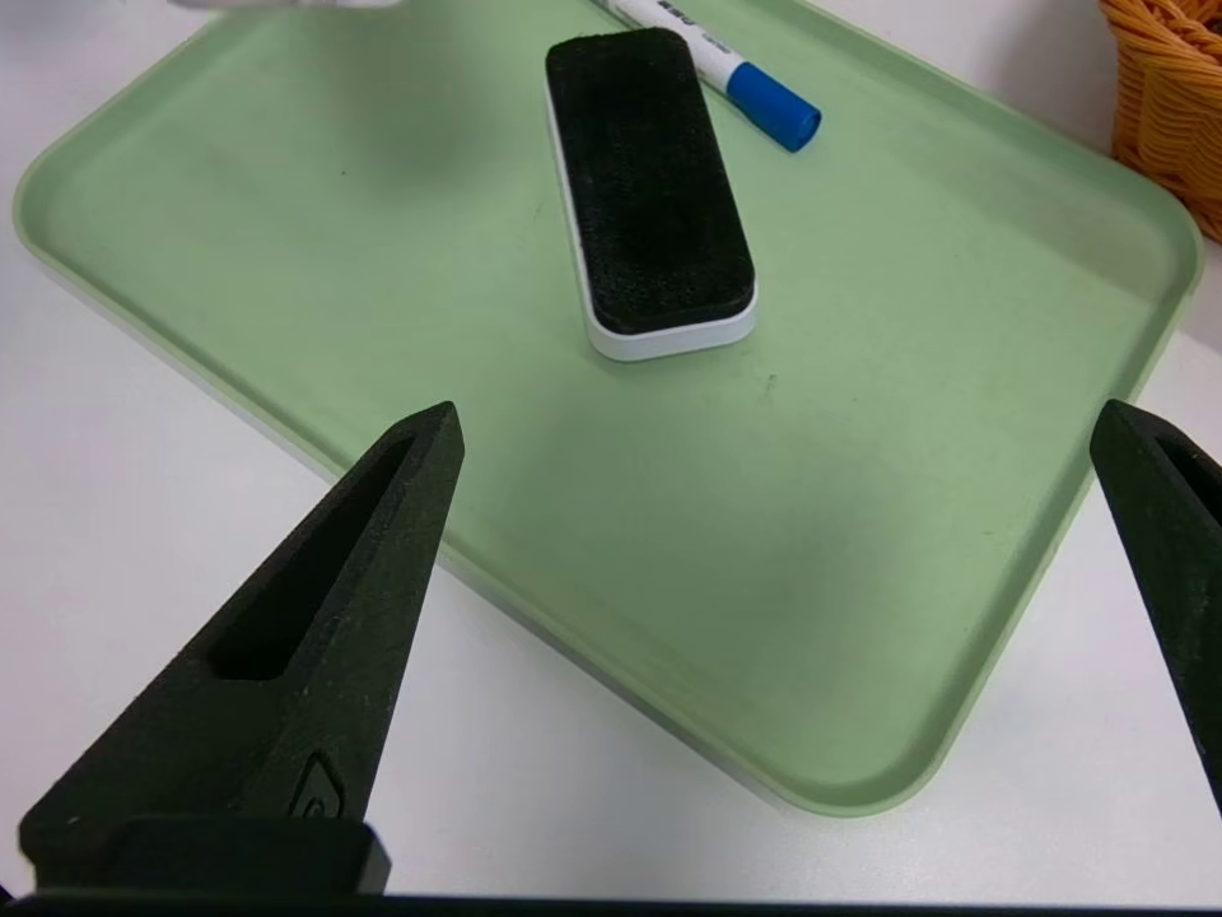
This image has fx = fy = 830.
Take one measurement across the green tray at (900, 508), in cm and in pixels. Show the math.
Physical size ≈ 38.6 cm
Opposite edges: (167, 56), (1061, 542)
Size in pixels = √((1061 − 167)² + (542 − 56)²) = 1018 px
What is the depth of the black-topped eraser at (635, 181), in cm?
28.4
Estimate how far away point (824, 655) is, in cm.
25.9
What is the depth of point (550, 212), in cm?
31.6
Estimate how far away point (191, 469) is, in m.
0.277
